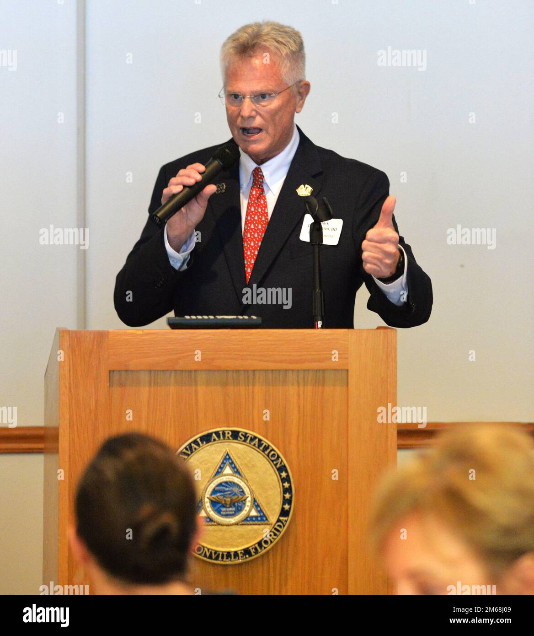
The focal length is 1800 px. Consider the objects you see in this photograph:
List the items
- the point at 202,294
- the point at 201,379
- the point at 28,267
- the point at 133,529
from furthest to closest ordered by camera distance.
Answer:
the point at 28,267, the point at 202,294, the point at 201,379, the point at 133,529

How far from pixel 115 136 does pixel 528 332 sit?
84.2 inches

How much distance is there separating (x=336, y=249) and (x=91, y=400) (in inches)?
70.2

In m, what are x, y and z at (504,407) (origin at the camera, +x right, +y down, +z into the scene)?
(1.11, 0.42, 8.36)

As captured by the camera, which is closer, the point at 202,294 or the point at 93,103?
the point at 202,294

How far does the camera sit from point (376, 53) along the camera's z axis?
8.30m

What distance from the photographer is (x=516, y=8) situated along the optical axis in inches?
334

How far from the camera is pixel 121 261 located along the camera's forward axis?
807 cm

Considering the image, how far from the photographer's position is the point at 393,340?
3.79m

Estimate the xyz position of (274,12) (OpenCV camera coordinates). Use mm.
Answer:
(32, -1399, 8250)

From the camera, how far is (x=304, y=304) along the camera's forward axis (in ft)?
17.0

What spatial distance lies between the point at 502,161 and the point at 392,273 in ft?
13.4

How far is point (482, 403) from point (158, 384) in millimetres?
4821

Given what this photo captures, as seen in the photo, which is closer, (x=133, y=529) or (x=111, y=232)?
(x=133, y=529)

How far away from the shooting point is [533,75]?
8469 millimetres

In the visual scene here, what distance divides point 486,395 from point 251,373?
4761mm

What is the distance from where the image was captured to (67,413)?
11.9 ft

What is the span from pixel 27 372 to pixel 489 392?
7.03 ft

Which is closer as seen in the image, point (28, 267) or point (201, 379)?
point (201, 379)

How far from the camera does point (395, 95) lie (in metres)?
8.31

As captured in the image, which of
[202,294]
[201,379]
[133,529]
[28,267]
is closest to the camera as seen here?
[133,529]

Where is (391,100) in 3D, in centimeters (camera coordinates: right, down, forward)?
(57, -100, 831)
